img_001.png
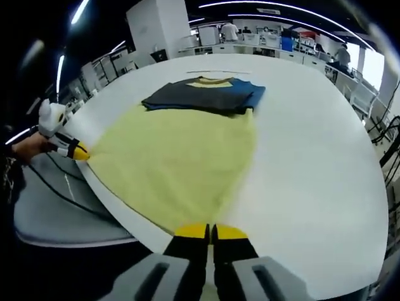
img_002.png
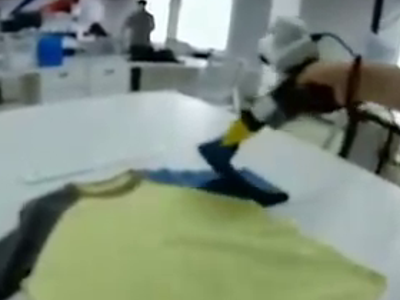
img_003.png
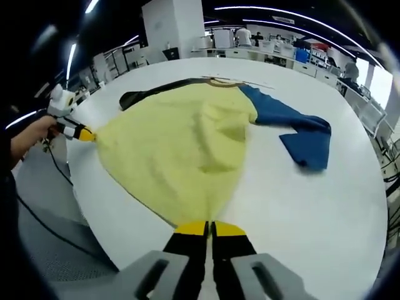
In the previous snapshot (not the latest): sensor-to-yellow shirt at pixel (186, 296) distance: 28.4 cm.
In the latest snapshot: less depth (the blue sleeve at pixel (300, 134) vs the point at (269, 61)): The blue sleeve at pixel (300, 134).
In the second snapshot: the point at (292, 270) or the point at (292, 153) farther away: The point at (292, 153).
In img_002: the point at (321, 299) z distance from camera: 29.6 cm.
